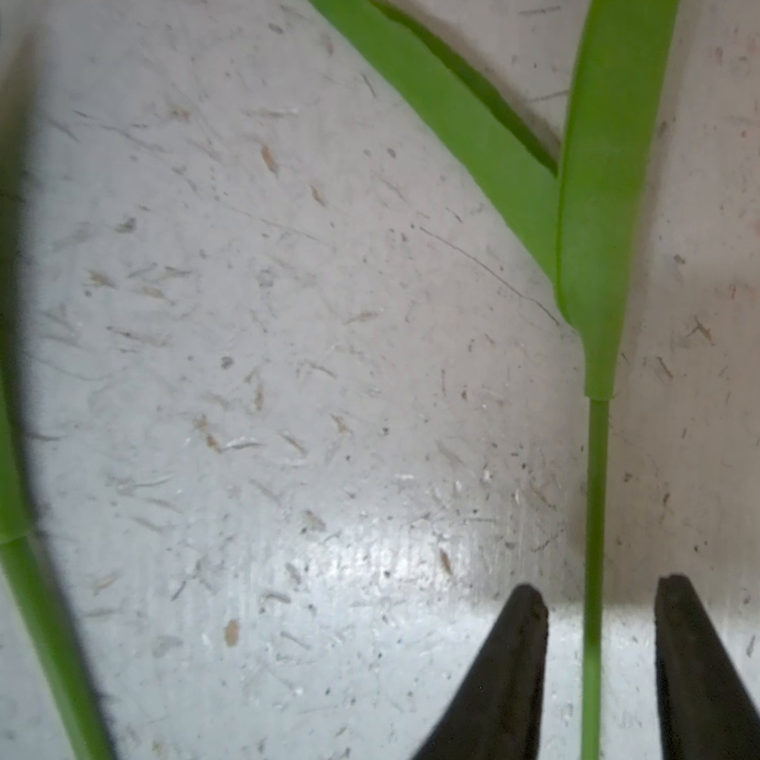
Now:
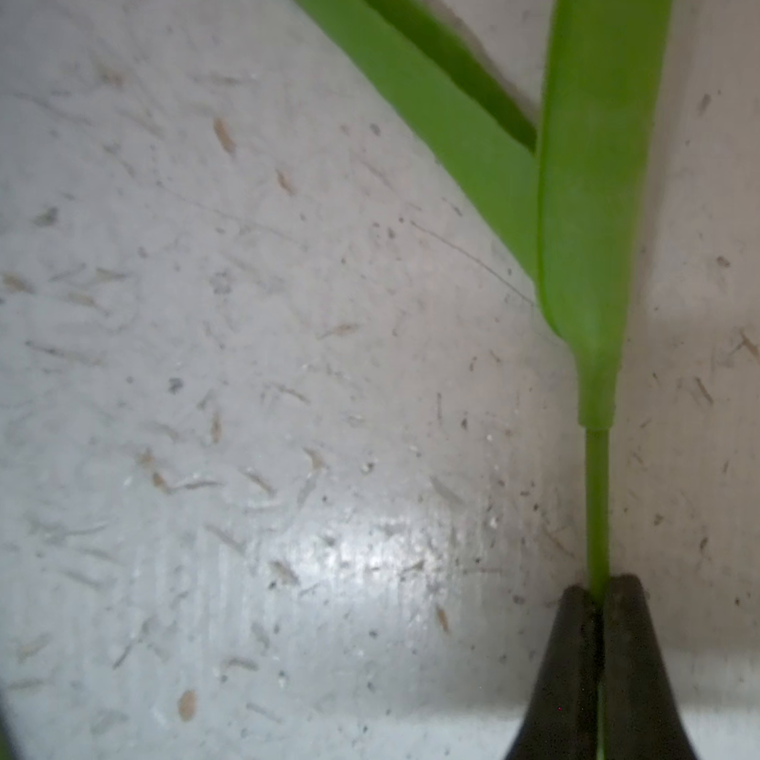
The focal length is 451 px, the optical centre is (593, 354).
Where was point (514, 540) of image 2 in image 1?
[506, 494]
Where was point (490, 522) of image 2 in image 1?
[485, 479]
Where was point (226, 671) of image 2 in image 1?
[264, 604]
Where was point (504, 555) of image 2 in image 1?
[497, 506]
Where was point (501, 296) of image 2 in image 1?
[494, 288]
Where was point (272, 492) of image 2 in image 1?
[305, 452]
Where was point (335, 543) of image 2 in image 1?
[355, 495]
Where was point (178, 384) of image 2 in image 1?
[229, 361]
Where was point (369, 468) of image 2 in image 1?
[384, 432]
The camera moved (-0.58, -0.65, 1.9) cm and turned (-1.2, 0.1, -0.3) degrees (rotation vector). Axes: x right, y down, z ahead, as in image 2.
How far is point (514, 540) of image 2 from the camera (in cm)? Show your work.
In image 1: (506, 494)
Lens distortion: small, but non-square pixels can throw off triangulation
Depth by eye ~ 9.8 cm
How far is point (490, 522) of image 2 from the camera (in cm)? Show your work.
In image 1: (485, 479)
Lens distortion: small, but non-square pixels can throw off triangulation
Depth by eye ~ 9.7 cm
